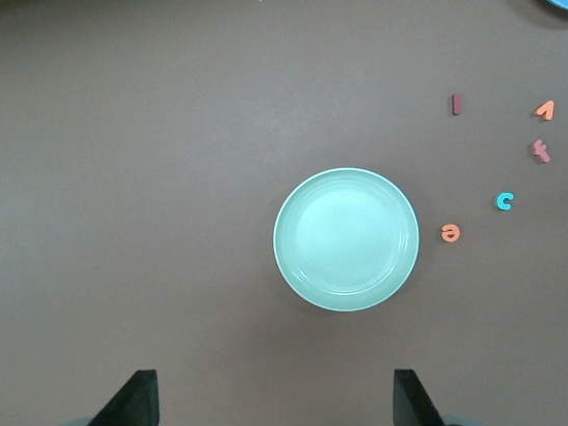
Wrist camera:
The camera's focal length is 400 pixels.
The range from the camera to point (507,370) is 0.565 m.
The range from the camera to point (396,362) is 0.573 m.
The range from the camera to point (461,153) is 0.547 m.
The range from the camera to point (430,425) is 0.110 m.
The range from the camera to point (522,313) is 0.558 m.
